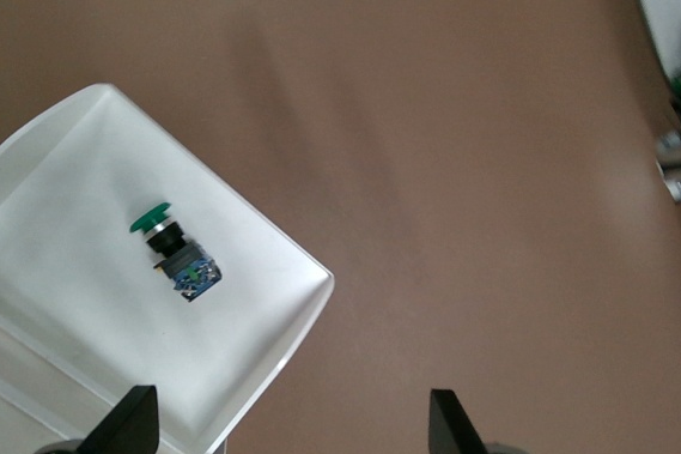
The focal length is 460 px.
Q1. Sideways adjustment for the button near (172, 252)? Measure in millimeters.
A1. left 113 millimeters

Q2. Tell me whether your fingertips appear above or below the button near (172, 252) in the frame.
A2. below

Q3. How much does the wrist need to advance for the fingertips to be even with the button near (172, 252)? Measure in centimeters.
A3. about 21.5 centimeters

